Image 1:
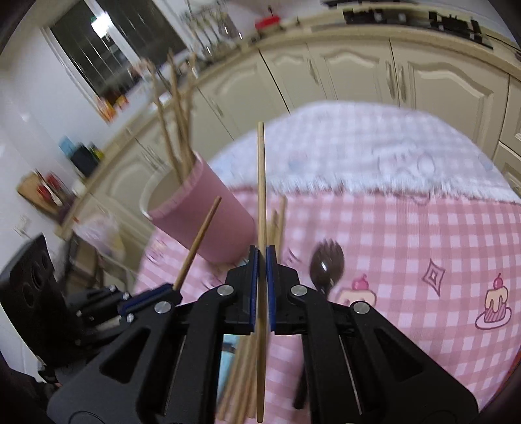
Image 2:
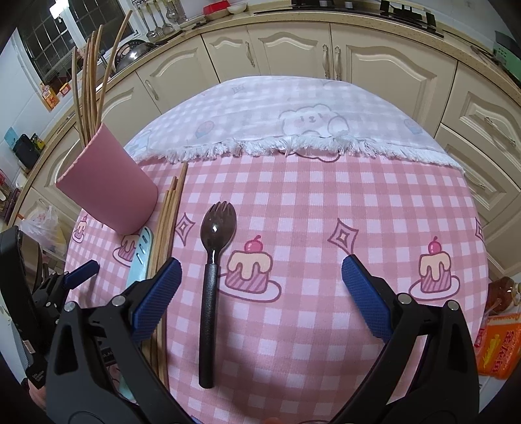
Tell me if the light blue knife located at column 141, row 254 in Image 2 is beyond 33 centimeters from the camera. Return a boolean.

False

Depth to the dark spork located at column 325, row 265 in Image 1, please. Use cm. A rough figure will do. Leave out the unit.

18

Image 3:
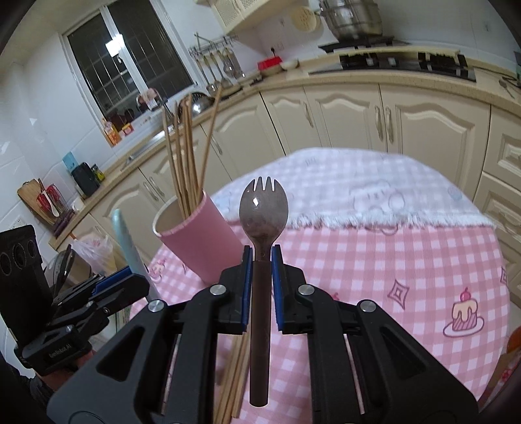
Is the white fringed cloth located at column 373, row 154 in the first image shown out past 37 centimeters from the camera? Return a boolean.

False

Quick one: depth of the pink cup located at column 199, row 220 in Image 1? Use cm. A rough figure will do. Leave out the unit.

17

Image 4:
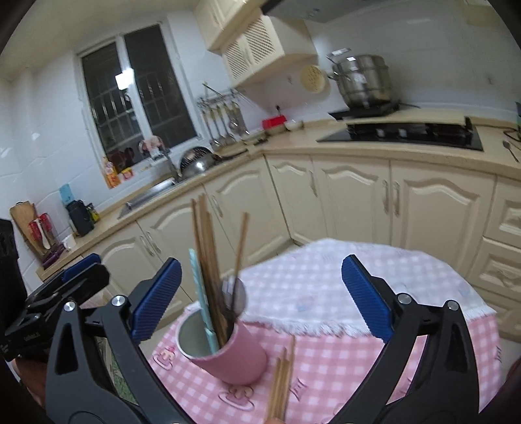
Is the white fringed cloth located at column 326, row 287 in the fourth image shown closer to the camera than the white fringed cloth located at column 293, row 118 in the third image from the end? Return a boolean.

False

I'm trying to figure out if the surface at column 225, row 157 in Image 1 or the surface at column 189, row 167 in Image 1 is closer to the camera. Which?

surface at column 189, row 167 in Image 1

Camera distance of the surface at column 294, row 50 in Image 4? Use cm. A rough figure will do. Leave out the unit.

100

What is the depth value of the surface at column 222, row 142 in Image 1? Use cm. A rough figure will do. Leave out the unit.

116

